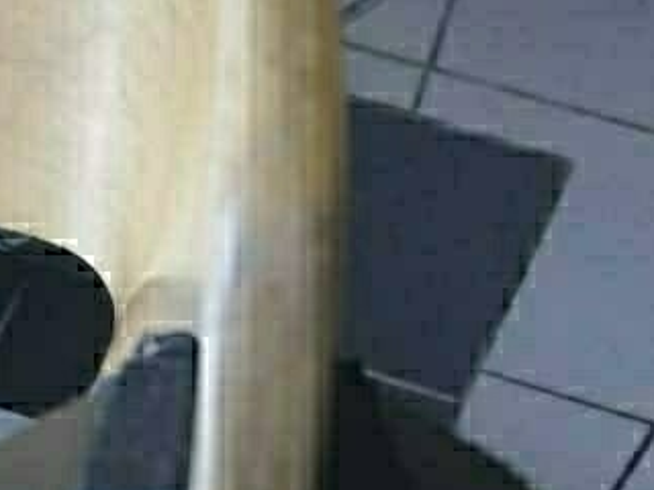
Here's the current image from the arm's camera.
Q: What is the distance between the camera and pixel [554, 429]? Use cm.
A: 115.3 centimeters or so.
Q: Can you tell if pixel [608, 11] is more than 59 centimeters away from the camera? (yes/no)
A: Yes.
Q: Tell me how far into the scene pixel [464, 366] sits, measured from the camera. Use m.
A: 1.123 meters, roughly.
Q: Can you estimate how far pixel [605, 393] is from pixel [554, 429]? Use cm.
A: I get 6.4 centimeters.
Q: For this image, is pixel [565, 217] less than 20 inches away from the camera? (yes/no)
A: No.
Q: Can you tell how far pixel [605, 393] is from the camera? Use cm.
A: It's roughly 111.3 centimeters from the lens.
